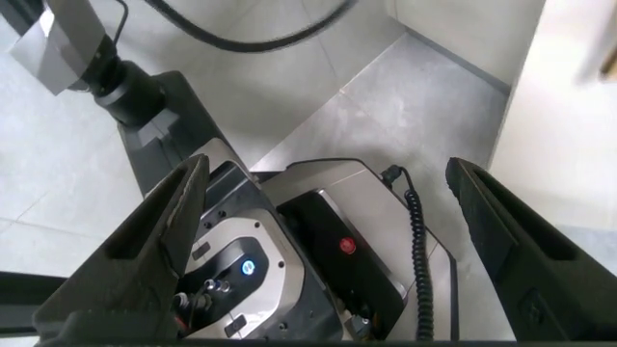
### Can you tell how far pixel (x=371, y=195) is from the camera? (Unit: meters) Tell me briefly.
The estimated depth of pixel (x=371, y=195) from the camera is 0.601 meters.

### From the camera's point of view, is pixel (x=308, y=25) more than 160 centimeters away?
no

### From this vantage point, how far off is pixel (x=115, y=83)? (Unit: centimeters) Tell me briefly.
Along the camera's viewing axis, pixel (x=115, y=83) is 45.8 centimeters out.

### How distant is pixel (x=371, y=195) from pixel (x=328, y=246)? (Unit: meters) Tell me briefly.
Between pixel (x=328, y=246) and pixel (x=371, y=195), the distance is 0.128 meters.

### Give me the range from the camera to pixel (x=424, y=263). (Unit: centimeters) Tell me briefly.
The depth of pixel (x=424, y=263) is 52.5 centimeters.

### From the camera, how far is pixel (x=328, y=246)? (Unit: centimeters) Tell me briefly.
In this image, the depth of pixel (x=328, y=246) is roughly 60.5 centimeters.

